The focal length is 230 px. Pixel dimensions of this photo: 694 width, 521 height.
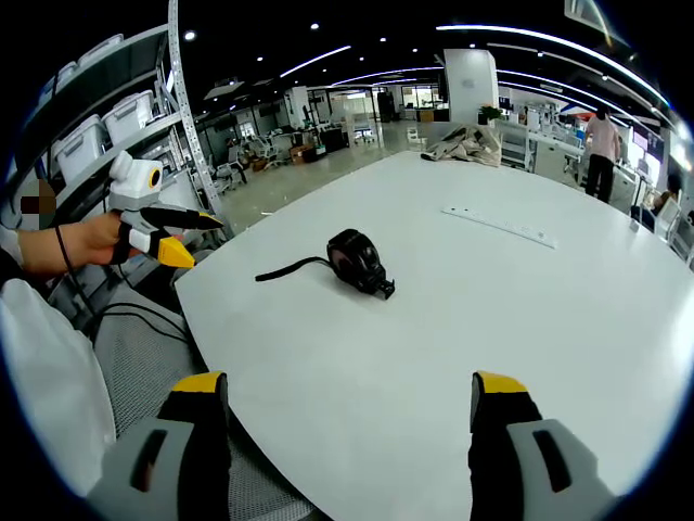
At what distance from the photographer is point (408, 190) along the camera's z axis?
643mm

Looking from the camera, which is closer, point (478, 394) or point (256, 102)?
point (478, 394)

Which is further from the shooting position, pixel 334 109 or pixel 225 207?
pixel 334 109

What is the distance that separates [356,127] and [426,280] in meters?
5.779

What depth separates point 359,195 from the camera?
661 millimetres

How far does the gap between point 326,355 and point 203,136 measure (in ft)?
21.668

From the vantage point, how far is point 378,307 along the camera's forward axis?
33.1cm

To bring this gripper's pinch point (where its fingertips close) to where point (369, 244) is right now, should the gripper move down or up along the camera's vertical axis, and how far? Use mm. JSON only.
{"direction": "up", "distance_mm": 96}

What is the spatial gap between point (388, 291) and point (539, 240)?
37.4cm

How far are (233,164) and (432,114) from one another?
489.7 cm

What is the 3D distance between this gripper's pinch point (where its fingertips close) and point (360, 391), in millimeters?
138

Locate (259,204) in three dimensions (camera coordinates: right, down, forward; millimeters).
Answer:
(-1258, -878, 2906)

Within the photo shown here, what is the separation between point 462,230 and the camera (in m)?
0.445

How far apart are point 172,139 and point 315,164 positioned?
3.195 m

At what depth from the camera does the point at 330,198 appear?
68.8 cm

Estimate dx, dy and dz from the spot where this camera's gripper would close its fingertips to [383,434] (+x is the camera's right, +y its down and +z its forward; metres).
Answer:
(0.030, 0.112, 0.068)

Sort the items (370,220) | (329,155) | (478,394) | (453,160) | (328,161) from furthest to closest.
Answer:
(329,155)
(328,161)
(453,160)
(370,220)
(478,394)

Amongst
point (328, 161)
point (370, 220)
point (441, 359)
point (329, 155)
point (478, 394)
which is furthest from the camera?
point (329, 155)

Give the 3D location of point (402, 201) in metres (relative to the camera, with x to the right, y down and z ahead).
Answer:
(0.139, -0.180, 0.588)

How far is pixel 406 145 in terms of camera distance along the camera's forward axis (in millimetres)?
4057

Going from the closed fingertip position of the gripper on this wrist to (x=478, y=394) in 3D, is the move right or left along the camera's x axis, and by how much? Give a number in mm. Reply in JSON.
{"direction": "right", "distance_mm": 53}

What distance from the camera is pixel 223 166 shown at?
383.5cm

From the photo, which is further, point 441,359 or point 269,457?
point 441,359

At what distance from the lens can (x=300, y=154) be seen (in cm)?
418.0

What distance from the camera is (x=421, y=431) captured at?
18.8 centimetres

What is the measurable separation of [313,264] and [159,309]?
1.109 ft

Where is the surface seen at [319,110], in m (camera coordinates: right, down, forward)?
(-0.825, -4.113, 4.914)
